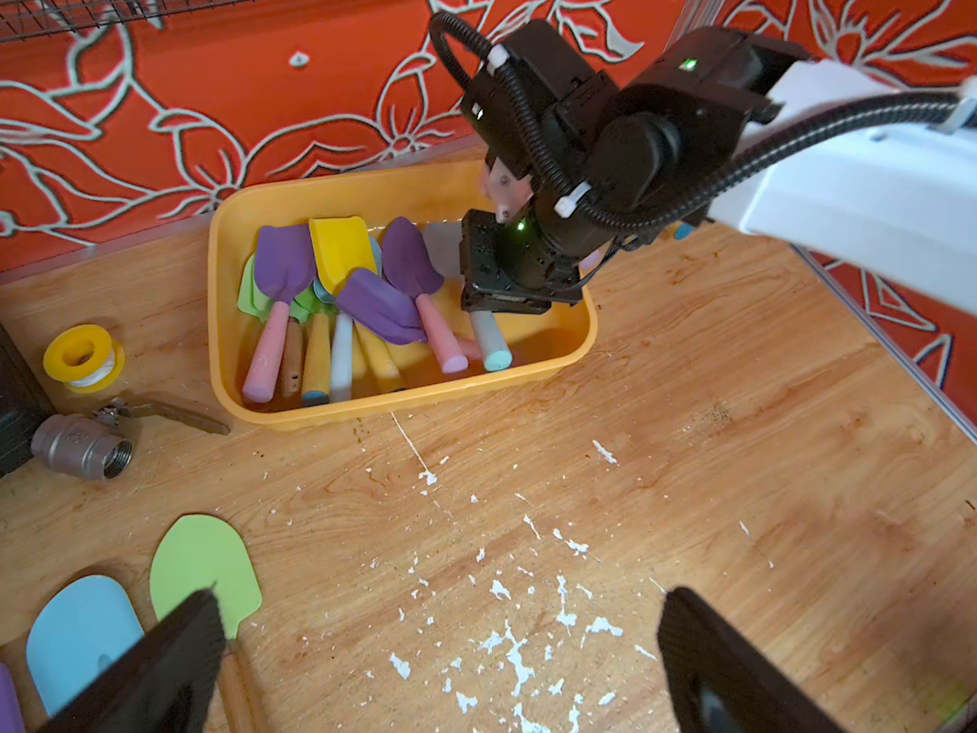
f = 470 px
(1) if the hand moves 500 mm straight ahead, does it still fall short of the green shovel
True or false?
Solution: False.
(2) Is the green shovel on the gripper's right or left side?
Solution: Left.
